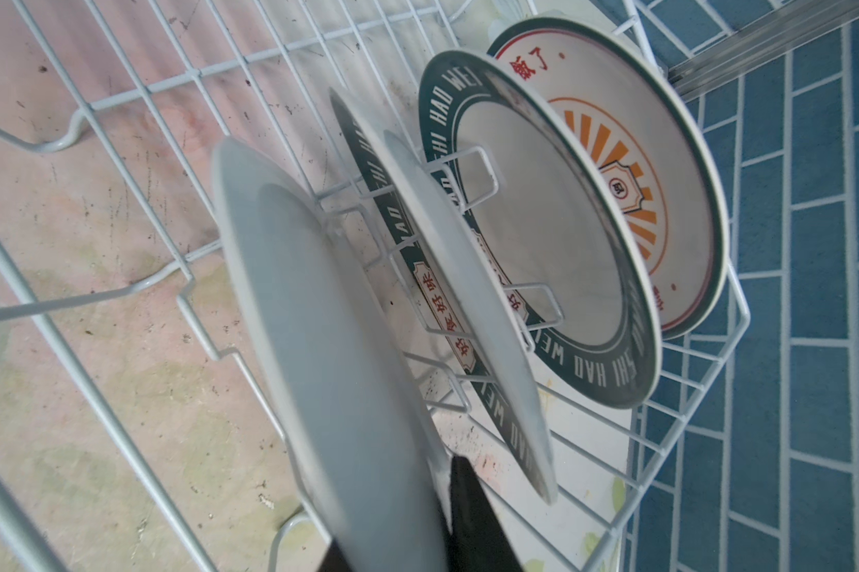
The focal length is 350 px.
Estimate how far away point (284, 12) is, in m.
0.231
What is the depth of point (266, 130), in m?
0.221
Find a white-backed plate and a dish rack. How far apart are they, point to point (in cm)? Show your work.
White-backed plate: at (626, 115), depth ≈ 14.5 cm
Dish rack: at (419, 27), depth ≈ 27.7 cm
Difference across the image ≈ 14.8 cm
Depth difference = 27.7 − 14.5 = 13.2 cm
Total distance = √(difference across the image² + depth difference²) = √(14.8² + 13.2²) = 19.8 cm
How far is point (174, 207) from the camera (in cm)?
19.7
